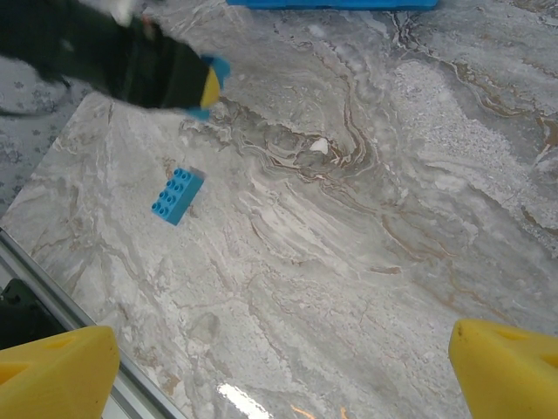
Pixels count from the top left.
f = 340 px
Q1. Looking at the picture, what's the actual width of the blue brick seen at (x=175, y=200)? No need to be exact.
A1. 4 centimeters or so.

